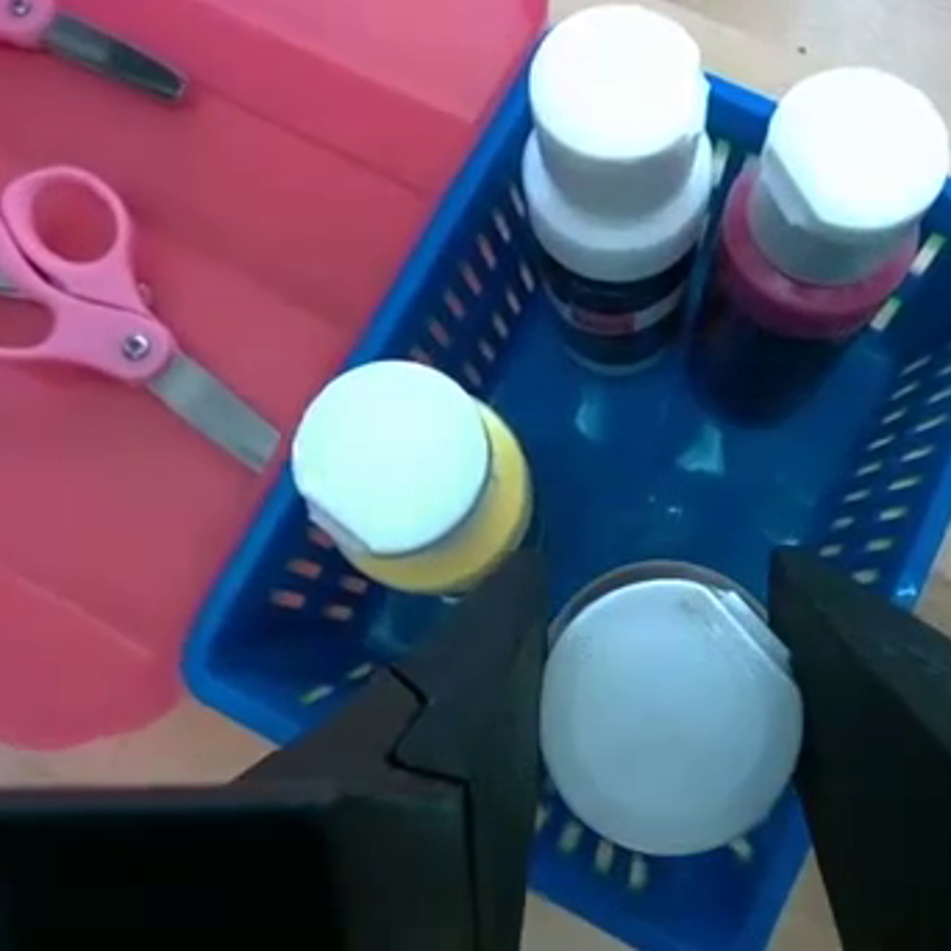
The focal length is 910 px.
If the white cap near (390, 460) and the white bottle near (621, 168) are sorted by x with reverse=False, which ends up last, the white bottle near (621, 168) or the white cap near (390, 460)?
The white bottle
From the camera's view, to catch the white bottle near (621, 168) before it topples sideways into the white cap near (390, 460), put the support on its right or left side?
Left
